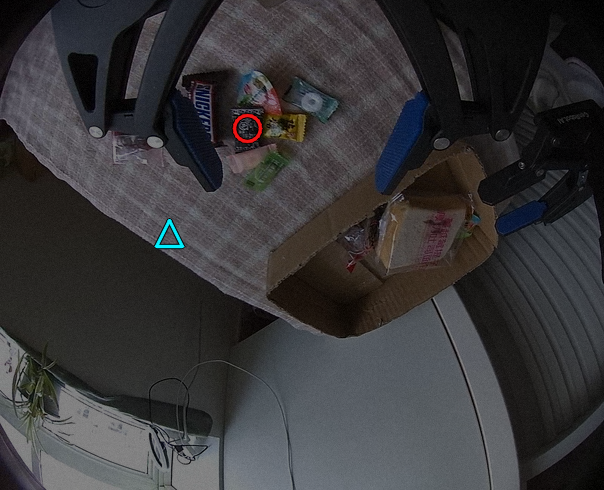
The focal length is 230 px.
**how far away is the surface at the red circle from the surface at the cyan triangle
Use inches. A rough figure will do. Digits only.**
6

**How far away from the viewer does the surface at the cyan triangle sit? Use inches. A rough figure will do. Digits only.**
10

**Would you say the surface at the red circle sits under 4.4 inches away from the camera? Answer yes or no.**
No

